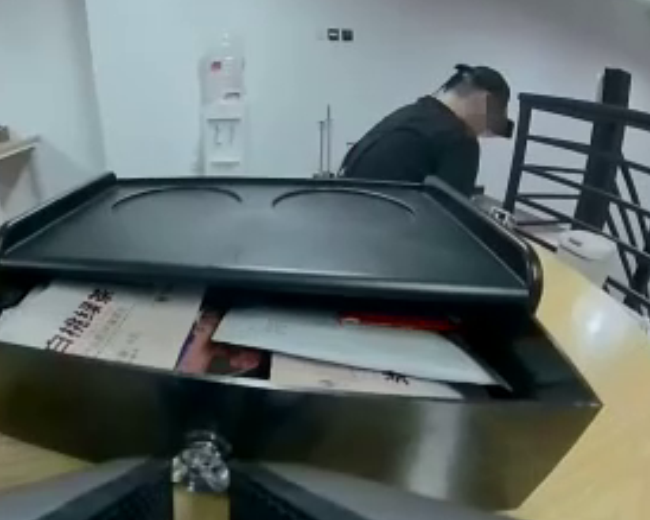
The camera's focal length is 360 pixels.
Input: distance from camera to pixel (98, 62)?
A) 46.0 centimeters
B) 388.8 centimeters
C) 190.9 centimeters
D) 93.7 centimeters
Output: C)
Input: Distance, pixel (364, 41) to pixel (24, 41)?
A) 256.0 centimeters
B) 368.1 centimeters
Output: A)
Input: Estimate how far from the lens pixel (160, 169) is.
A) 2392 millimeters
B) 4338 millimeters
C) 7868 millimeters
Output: A)
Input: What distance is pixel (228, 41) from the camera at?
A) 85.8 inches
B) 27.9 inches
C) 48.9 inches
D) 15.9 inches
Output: A)
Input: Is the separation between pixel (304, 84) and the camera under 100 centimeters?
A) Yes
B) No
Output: B)
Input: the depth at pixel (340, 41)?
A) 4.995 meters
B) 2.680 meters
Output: B)
